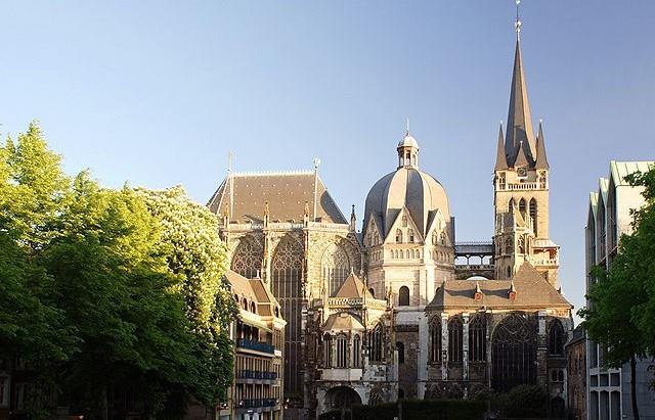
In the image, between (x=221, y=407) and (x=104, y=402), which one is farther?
(x=221, y=407)

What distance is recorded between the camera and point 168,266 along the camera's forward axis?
2153 inches

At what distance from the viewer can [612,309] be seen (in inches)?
1794

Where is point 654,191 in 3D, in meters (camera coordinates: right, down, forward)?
(12.62, -0.71, 37.78)

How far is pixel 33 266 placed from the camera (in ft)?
130

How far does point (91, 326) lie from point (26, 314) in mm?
5967

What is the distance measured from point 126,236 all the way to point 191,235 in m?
8.44

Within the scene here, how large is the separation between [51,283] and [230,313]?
64.2 feet

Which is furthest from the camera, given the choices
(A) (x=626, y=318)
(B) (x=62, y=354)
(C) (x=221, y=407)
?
(C) (x=221, y=407)

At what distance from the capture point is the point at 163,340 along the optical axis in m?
46.8

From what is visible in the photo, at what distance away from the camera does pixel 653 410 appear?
6166 cm

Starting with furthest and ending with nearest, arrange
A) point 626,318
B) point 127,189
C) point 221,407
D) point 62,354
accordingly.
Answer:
point 221,407 > point 127,189 > point 626,318 > point 62,354

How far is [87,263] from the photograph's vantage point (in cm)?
4159

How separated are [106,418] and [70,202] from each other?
39.7 feet

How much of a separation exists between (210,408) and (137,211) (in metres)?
17.0

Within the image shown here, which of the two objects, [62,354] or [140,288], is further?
[140,288]

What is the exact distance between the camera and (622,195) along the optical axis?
65750 mm

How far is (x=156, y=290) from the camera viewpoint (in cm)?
4925

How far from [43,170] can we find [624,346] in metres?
28.5

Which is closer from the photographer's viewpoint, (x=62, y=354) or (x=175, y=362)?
(x=62, y=354)

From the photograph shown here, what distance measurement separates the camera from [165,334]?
49250mm

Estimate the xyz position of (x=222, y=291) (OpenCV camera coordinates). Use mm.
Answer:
(-6230, 4863, 58125)

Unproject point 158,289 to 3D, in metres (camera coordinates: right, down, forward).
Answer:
(-8.59, 4.05, 49.62)
